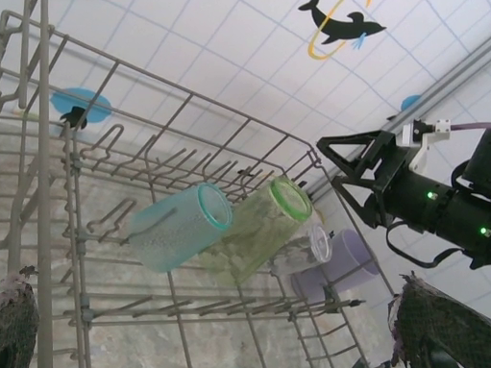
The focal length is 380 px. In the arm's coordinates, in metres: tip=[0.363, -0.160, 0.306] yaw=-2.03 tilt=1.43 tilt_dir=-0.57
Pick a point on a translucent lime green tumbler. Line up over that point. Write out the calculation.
Translucent lime green tumbler: at (275, 211)
Where the gripper would land: below the image
Offset right in the image ≈ 0.177 m
Offset up in the image ≈ 0.248 m
Image right, in the arm's axes = (cos(yaw), sin(yaw)) = (cos(-2.03), sin(-2.03)) = (-0.443, -0.896)
Image up, in the arm's axes = (-sin(yaw), cos(yaw)) = (0.896, -0.443)
Move = offset right · image right + offset up · image up = 0.177 · (-0.443, -0.896) + 0.248 · (0.896, -0.443) = (0.144, -0.268) m
Goal = tip + move = (0.363, -0.160) + (0.144, -0.268) = (0.507, -0.428) m
Length of the move = √(0.144² + (-0.268)²) = 0.304 m
Lined up already (within 0.02 m)? 0.304 ≥ 0.02, so no
